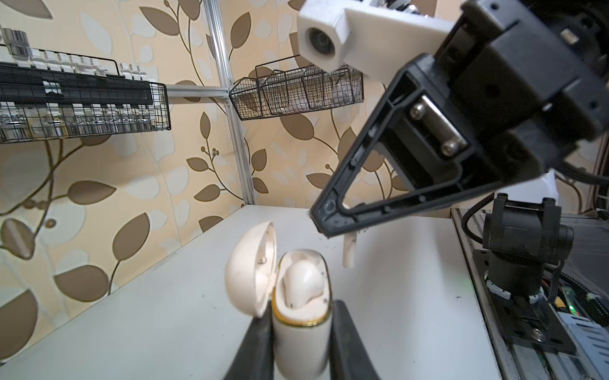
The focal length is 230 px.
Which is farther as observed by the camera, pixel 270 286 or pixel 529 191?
pixel 529 191

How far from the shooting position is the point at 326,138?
0.762 m

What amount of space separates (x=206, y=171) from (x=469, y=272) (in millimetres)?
762

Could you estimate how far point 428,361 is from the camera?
298mm

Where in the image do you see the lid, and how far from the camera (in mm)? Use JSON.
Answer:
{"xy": [250, 266], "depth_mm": 78}

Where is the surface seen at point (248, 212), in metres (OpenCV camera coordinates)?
(-0.210, 0.077, 0.841)

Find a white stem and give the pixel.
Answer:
(348,253)

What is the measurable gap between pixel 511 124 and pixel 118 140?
0.702m

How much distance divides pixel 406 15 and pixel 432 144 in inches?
2.61

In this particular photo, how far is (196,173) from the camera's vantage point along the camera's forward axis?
0.737 m

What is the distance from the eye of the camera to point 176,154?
676 millimetres

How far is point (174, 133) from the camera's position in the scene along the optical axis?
0.668 meters

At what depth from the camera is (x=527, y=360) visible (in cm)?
28.2

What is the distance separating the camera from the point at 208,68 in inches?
30.55

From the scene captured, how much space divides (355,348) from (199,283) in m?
0.519

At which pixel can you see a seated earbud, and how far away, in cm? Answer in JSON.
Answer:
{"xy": [301, 280], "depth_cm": 8.0}

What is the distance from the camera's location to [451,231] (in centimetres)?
55.4

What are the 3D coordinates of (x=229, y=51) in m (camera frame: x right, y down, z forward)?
(-0.271, -0.470, 0.804)

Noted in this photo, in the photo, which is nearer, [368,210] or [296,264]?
[296,264]

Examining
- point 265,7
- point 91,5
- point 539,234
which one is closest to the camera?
point 539,234
